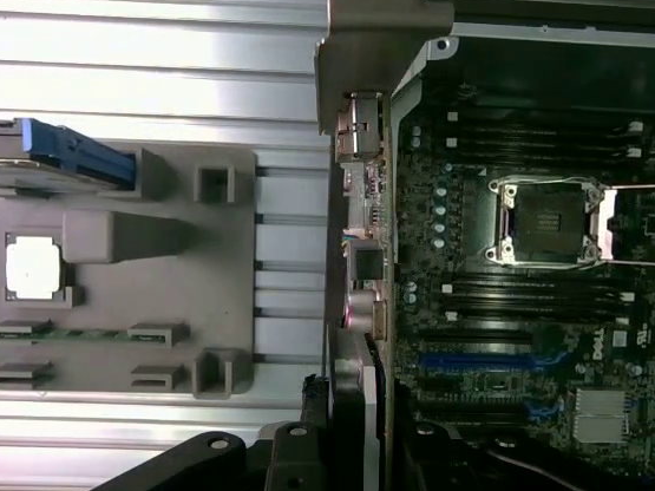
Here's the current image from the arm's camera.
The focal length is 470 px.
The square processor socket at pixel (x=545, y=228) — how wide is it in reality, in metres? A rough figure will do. approximately 0.08 metres
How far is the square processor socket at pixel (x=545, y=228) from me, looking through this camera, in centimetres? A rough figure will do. approximately 37 centimetres
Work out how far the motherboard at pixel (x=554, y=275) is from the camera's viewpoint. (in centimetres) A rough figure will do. approximately 38 centimetres
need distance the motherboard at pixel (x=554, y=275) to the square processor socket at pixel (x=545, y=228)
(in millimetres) approximately 39 millimetres
